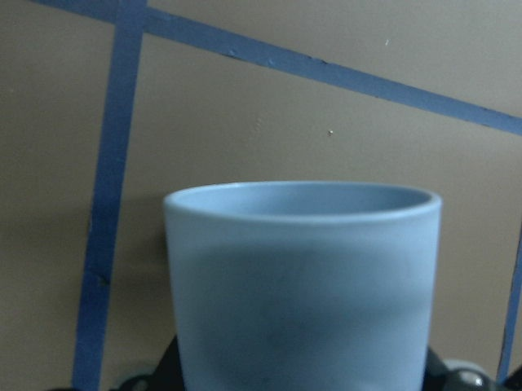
I need to know whether the cup is less than 1 in from the hand's fingertips.
(a) Yes (b) No
-> (b) No
